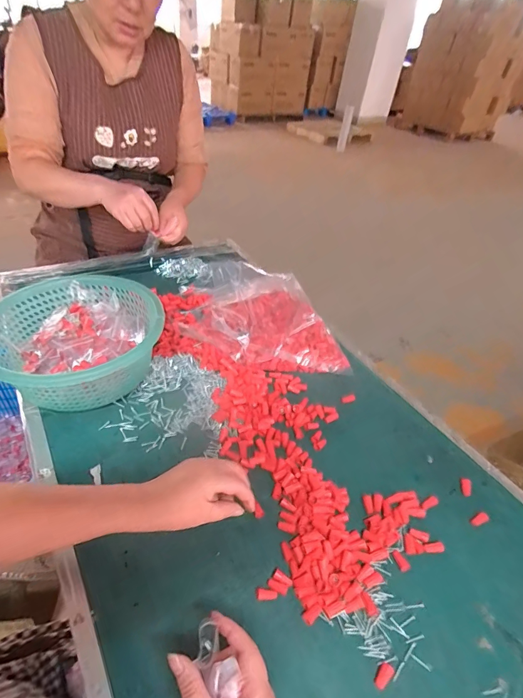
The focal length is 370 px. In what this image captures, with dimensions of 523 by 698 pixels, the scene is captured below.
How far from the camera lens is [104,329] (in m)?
0.626

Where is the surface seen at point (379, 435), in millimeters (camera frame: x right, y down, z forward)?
(185, 145, 603)

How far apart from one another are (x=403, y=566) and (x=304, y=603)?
129 millimetres

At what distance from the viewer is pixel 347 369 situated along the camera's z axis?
0.730m

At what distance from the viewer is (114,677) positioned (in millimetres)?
305

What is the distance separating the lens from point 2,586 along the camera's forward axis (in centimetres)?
93.7

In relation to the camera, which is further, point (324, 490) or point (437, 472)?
point (437, 472)

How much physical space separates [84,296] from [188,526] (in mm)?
491

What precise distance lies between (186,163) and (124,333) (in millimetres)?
718

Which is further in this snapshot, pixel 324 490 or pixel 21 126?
pixel 21 126

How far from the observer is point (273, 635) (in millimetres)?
356

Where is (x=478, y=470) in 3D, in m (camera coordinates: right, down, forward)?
(0.326, 0.190, 0.581)

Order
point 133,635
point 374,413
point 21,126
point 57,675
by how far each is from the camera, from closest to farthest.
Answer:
point 133,635, point 57,675, point 374,413, point 21,126

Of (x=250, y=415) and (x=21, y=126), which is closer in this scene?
(x=250, y=415)

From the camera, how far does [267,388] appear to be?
63.8 cm

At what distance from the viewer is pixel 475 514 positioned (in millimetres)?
511

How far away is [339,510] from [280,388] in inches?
9.51

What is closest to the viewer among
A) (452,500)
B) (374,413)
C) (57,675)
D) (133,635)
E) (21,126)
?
(133,635)

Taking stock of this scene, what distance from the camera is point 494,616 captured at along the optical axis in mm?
409

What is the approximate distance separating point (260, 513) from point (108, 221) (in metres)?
0.878

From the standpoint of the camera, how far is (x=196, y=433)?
0.556 meters

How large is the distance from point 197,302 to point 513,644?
2.378ft

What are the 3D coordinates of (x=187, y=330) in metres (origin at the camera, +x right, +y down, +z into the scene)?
(-0.148, -0.029, 0.728)
